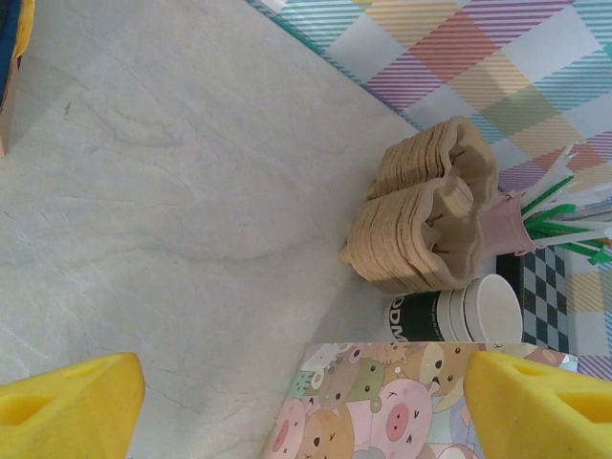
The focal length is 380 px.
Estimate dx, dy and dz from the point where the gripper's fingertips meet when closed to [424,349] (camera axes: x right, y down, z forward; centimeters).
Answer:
(9.5, 5.7, 19.7)

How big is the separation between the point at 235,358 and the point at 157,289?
0.10 m

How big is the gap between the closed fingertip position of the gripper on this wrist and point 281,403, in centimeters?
33.5

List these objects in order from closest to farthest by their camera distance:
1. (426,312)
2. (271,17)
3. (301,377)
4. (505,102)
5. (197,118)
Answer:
(301,377)
(197,118)
(426,312)
(271,17)
(505,102)

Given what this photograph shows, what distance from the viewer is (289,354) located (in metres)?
0.41

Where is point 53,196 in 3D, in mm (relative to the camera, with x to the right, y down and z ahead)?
(-210, -29, 316)

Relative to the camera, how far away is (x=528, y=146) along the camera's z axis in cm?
67.7

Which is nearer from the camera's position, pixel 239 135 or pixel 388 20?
pixel 239 135

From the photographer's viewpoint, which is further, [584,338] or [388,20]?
[584,338]

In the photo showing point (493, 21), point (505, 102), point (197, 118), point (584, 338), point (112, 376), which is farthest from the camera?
point (584, 338)

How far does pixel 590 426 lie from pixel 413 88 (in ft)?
2.03

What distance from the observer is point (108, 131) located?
1.161ft

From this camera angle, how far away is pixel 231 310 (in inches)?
15.13

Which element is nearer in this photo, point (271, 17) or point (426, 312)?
point (426, 312)

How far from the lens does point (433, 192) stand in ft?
1.29

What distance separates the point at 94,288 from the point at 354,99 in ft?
1.44

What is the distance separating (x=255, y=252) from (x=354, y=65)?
35.5cm

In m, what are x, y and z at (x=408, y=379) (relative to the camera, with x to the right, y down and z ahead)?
(0.082, 0.112, 0.282)

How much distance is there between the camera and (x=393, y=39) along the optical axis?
1.743 ft

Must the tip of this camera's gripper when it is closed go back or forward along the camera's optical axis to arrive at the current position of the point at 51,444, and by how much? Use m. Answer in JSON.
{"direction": "back", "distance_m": 0.032}

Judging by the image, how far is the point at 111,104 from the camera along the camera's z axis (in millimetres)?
361

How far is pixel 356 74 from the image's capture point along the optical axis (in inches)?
23.56

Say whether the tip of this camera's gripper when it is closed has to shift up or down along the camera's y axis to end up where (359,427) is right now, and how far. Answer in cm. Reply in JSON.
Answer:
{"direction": "down", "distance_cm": 11.7}

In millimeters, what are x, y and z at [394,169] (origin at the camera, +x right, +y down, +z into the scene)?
(118, -77, 472)

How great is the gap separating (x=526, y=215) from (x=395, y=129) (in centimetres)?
24.2

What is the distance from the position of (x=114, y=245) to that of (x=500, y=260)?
64.9cm

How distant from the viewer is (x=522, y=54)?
0.52 meters
